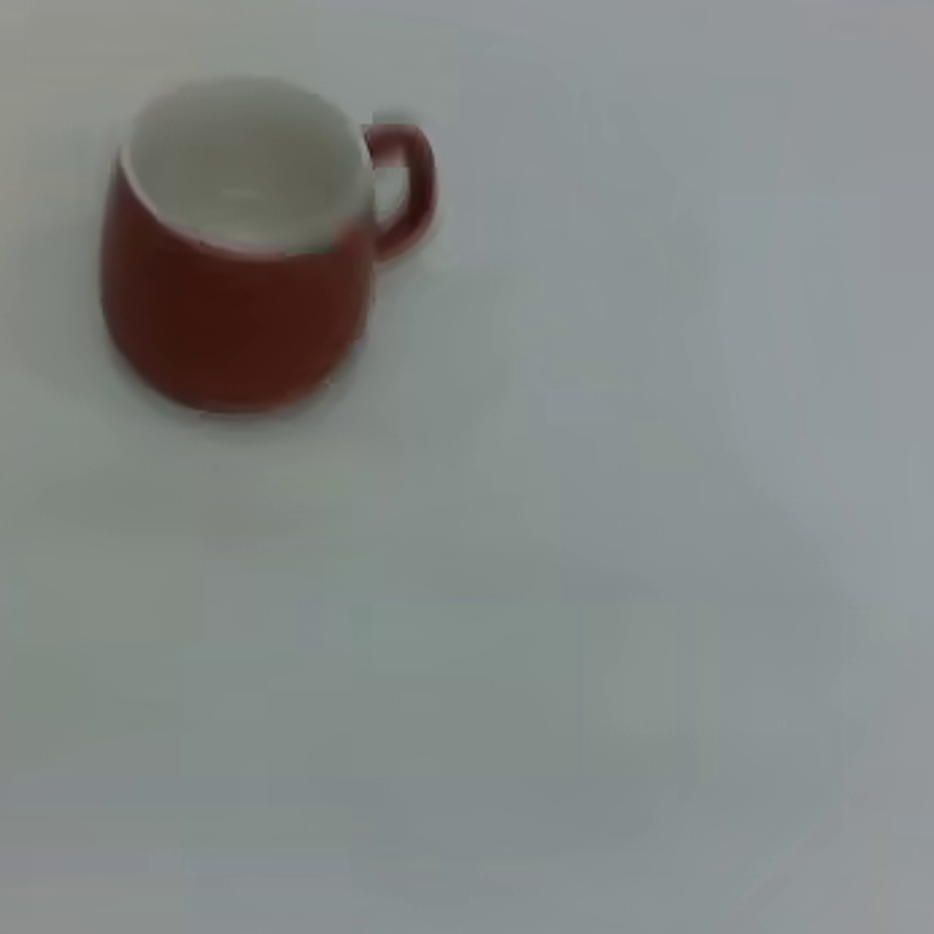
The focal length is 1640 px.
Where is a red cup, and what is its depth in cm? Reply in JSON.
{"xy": [201, 241], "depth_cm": 50.5}
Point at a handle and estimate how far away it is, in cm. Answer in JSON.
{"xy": [392, 141], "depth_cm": 60.1}
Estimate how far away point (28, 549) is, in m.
0.540
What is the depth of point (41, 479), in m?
0.554
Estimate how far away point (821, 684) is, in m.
0.547
